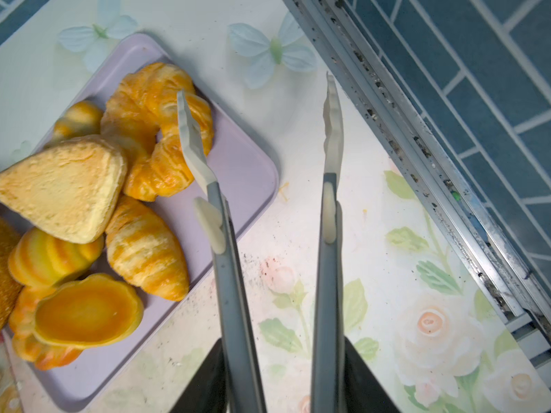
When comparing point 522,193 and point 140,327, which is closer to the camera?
point 522,193

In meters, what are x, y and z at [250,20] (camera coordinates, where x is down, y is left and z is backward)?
(-0.209, 0.030, -0.290)

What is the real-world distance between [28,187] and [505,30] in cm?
42.7

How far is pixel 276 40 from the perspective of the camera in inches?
11.17

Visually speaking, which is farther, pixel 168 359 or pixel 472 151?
pixel 168 359

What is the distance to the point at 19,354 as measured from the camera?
27.3cm

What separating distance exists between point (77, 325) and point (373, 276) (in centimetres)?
30.8

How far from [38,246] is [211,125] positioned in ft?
0.709

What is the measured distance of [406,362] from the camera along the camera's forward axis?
235 mm

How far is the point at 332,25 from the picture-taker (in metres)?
0.307

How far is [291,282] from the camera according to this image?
259 mm

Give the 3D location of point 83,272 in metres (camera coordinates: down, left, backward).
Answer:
(0.073, 0.224, -0.273)

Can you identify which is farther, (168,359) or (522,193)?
(168,359)

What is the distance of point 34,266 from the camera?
9.49 inches

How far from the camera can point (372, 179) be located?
0.255 meters

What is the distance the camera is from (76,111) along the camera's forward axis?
0.280 m

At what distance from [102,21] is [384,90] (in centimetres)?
37.5
